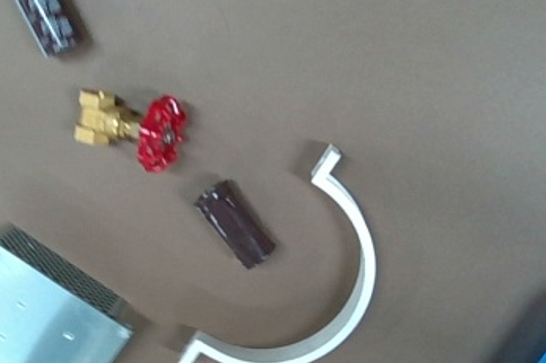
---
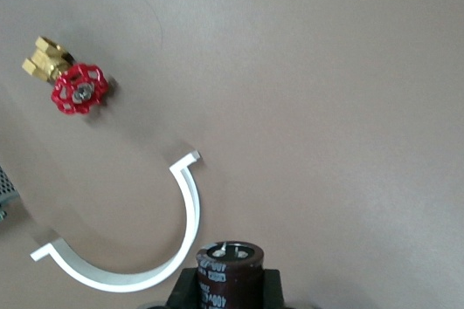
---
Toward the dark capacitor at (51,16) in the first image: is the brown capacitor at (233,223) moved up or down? up
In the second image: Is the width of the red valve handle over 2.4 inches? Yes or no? no
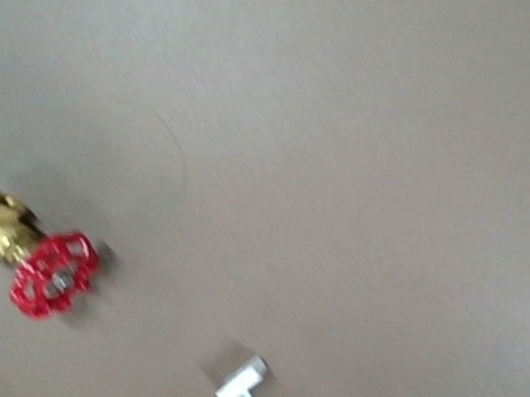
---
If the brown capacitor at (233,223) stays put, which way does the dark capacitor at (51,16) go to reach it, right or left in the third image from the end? right
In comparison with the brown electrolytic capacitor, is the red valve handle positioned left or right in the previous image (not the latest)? left
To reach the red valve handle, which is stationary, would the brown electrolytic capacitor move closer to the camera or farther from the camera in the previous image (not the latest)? farther
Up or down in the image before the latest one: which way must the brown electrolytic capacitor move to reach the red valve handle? up
